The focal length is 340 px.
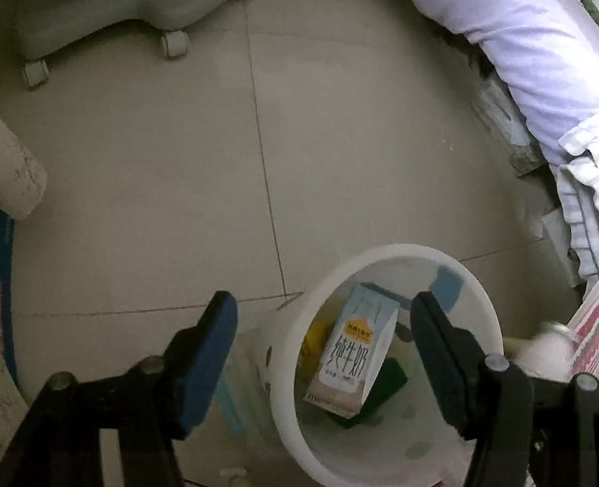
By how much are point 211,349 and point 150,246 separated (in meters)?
0.417

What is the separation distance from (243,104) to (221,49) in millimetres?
162

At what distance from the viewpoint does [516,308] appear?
2.008ft

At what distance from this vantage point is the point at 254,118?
574 millimetres

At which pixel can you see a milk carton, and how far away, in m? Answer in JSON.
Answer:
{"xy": [350, 351], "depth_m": 0.252}

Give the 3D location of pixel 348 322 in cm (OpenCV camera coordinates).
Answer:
(3.9, 6.4, 26.2)

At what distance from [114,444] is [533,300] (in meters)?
0.870

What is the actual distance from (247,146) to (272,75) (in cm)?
18.7

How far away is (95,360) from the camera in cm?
38.9

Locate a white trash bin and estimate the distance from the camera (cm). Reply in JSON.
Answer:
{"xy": [392, 452], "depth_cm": 22.6}

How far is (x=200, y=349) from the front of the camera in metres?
0.086

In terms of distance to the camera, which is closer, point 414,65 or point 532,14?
point 532,14

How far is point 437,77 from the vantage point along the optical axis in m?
0.777

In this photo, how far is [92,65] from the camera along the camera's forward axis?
510 millimetres

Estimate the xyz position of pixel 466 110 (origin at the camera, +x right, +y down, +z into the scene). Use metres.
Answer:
(0.448, -0.355, 0.766)

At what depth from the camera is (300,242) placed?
0.525 meters

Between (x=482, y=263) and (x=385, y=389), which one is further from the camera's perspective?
(x=482, y=263)

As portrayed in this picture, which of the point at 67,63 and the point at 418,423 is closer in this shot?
the point at 418,423

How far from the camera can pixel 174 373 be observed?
0.076 metres
